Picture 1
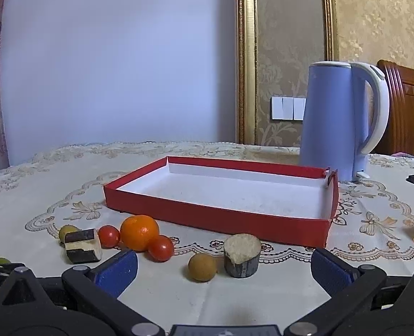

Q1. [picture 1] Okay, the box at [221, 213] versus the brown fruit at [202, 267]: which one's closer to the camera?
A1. the brown fruit

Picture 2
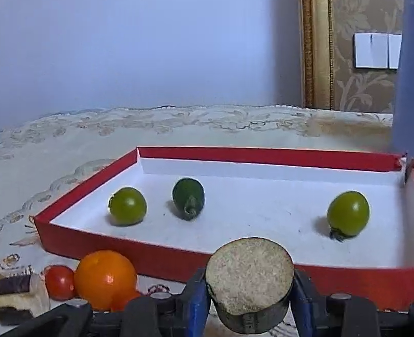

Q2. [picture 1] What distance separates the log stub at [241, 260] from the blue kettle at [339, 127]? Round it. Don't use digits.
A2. thirty-five centimetres

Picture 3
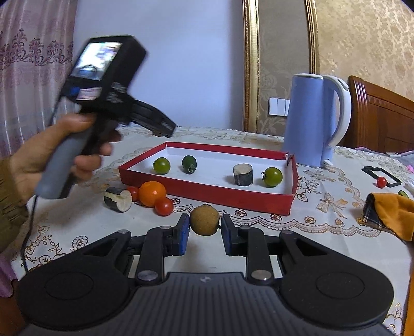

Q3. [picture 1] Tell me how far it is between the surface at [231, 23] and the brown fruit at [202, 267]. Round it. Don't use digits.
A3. one hundred five centimetres

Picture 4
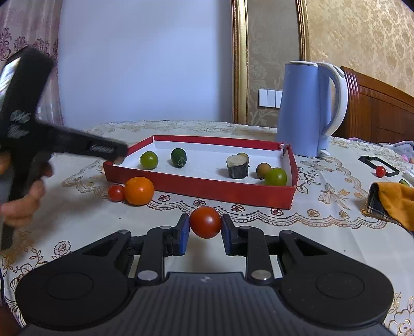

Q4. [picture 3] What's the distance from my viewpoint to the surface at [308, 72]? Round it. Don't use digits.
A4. eighty-two centimetres

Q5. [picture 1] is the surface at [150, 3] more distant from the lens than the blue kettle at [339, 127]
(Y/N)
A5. Y

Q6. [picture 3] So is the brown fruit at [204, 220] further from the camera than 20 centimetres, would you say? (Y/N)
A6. N

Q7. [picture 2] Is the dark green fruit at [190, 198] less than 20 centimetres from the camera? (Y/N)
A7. N

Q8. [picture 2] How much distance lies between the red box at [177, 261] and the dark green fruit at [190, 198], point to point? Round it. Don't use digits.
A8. nine centimetres

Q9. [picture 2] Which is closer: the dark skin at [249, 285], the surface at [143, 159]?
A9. the dark skin at [249, 285]

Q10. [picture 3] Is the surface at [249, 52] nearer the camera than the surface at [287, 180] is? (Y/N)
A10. N

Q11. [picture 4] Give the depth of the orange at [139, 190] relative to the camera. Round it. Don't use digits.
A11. twenty-five centimetres

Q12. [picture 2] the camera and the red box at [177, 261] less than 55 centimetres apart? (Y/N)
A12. Y

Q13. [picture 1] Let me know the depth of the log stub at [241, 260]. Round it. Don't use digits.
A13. twenty-two centimetres

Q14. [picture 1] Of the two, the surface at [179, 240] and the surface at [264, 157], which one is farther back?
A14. the surface at [264, 157]

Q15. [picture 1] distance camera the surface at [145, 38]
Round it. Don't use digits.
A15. one hundred four centimetres

